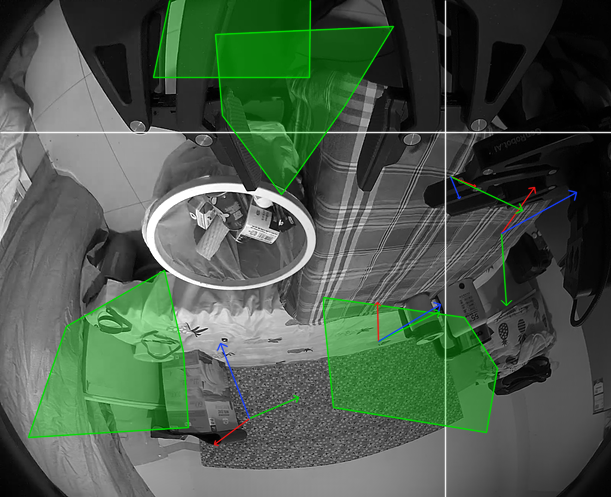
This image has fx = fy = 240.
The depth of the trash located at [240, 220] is 13.4 inches.
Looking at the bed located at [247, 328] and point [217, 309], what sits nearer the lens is point [217, 309].
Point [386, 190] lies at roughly 10.9 inches from the camera.
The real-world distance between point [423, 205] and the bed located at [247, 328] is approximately 29.6 inches.
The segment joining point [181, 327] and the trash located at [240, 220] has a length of 25.0 inches.
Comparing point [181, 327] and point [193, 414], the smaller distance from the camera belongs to point [181, 327].
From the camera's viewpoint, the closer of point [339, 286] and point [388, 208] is point [388, 208].
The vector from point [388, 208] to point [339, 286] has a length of 8.6 inches.
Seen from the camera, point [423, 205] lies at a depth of 12.1 inches.
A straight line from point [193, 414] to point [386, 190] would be 54.1 inches long.
